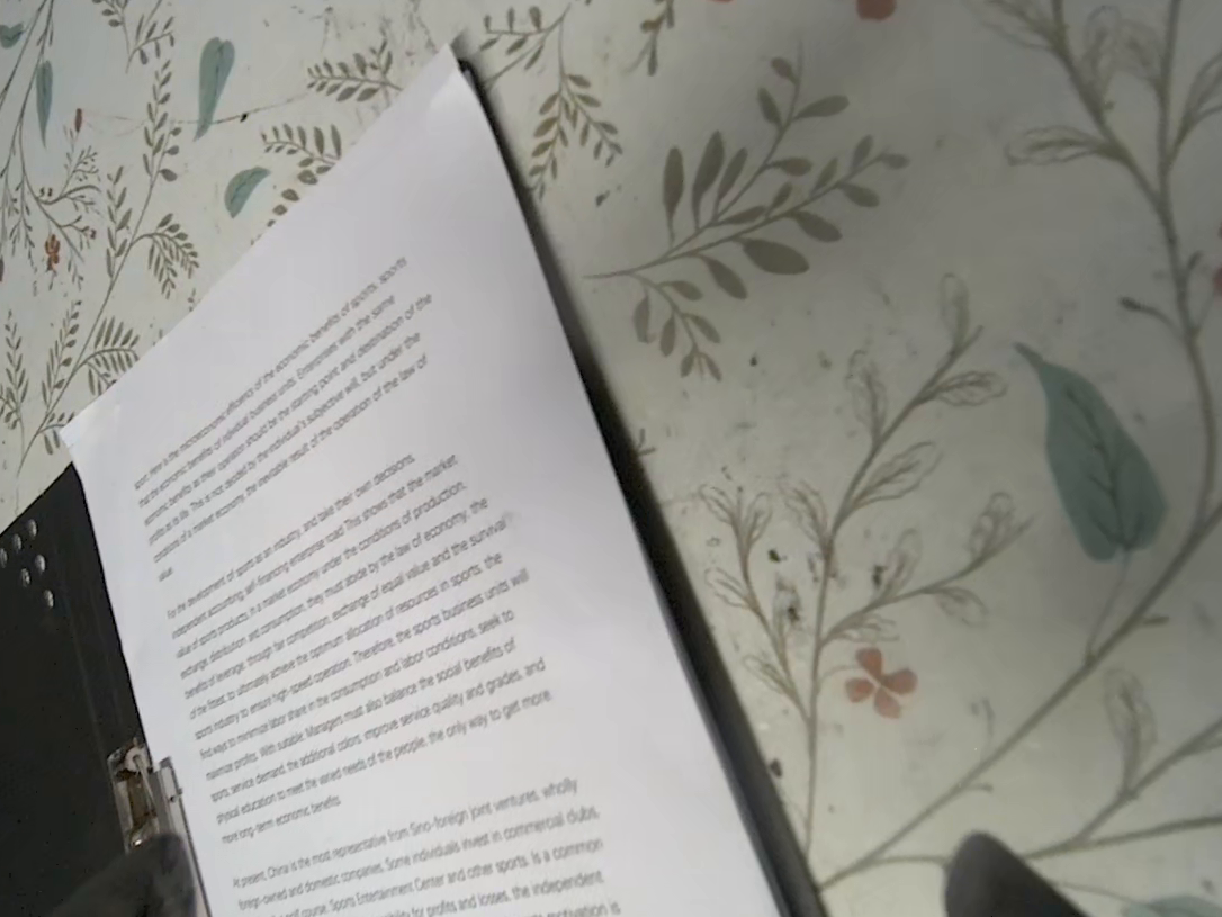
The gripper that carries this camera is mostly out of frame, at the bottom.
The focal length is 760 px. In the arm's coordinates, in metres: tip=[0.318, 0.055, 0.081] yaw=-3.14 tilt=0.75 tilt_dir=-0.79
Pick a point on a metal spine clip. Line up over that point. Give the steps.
Metal spine clip: at (150, 798)
Where the gripper would land: (756, 721)
Offset right in the picture: about -0.216 m
Offset up in the picture: about -0.057 m
Picture right, in the arm's axes = (cos(yaw), sin(yaw)) = (cos(-3.14), sin(-3.14)) = (-1.000, -0.002)
Picture up, in the arm's axes = (-sin(yaw), cos(yaw)) = (0.002, -1.000)
Move = offset right * picture right + offset up * picture up = -0.216 * (-1.000, -0.002) + (-0.057) * (0.002, -1.000) = (0.216, 0.057) m
Target = tip + move = (0.318, 0.055) + (0.216, 0.057) = (0.534, 0.112) m
Length of the move = sqrt(0.216^2 + 0.057^2) = 0.223 m
Lined up to begin with (within 0.02 m)? 0.223 >= 0.02, so no
